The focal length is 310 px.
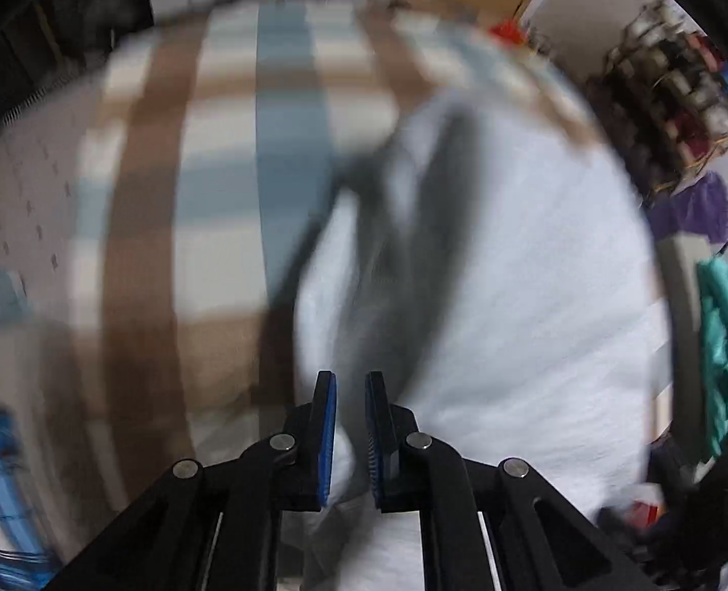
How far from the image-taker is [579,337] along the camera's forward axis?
0.152 m

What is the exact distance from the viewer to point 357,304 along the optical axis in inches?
5.70

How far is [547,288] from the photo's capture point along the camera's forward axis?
0.148 metres

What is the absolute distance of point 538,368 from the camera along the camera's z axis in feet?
0.480

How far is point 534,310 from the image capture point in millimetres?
147

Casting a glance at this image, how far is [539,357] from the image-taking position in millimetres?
146

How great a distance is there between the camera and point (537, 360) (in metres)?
0.146
